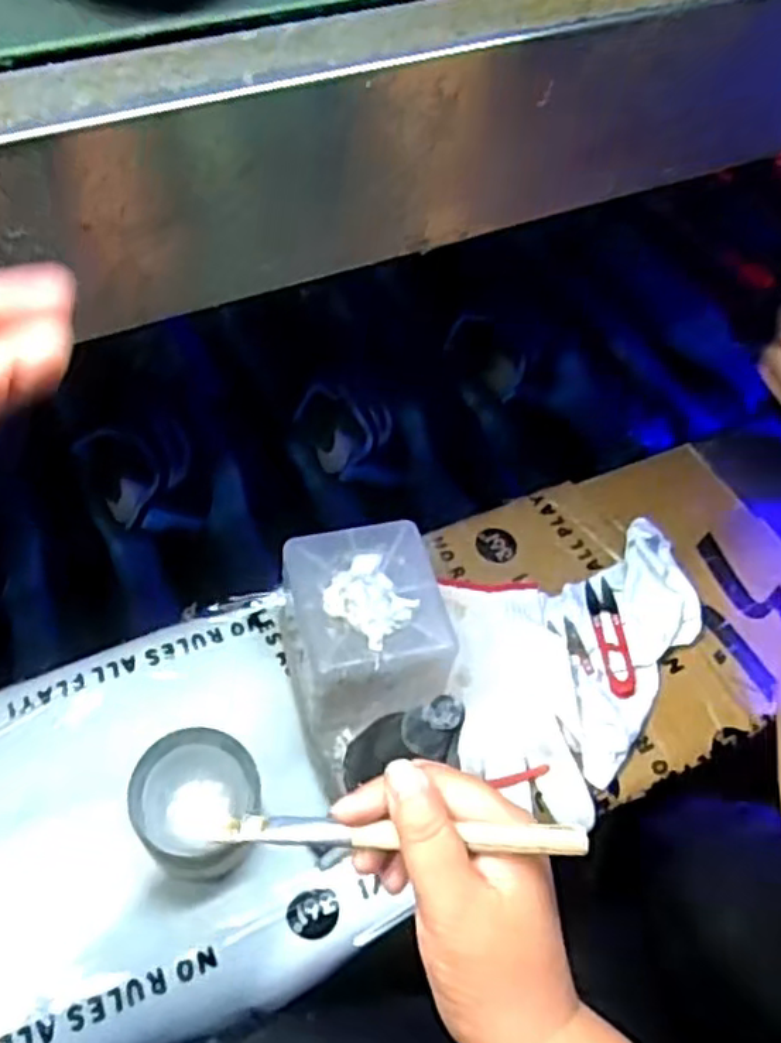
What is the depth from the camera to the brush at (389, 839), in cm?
34.0
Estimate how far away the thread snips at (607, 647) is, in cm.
63.2
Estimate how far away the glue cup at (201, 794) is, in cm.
53.4
